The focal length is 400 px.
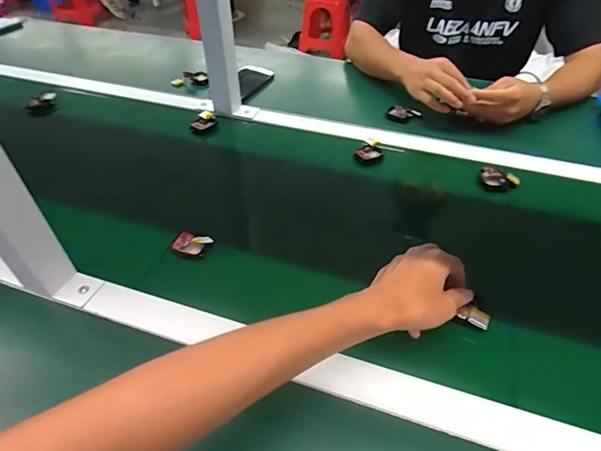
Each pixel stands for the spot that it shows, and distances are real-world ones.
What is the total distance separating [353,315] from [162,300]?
0.763 feet

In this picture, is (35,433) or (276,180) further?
(276,180)

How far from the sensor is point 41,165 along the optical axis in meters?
0.890

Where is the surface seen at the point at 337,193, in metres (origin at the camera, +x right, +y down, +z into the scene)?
(0.091, -0.078, 0.980)

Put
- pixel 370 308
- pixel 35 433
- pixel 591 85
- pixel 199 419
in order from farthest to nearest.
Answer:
pixel 591 85 > pixel 370 308 > pixel 199 419 > pixel 35 433

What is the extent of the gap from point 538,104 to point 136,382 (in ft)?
2.492

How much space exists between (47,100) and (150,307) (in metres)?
0.548

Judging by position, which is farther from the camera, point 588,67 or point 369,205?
point 369,205

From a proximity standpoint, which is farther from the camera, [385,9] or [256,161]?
[385,9]

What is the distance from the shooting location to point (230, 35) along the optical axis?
2.216 ft

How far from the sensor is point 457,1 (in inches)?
34.51

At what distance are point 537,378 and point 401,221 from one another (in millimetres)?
751

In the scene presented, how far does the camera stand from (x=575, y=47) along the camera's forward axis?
829 mm

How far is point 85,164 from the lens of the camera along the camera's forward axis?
92.0 centimetres

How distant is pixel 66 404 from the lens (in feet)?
0.719

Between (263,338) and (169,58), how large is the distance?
1153mm

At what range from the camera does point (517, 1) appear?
2.754 feet

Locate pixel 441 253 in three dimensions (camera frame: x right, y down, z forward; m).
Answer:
(0.136, 0.028, 0.381)

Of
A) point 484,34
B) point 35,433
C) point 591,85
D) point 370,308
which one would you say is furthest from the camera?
point 484,34

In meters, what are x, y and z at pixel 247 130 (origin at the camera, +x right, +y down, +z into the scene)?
(-0.101, -0.184, 0.773)

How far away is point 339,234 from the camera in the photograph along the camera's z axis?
1.036 metres

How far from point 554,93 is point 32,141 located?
105.5 cm

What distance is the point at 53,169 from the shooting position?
90.6 cm
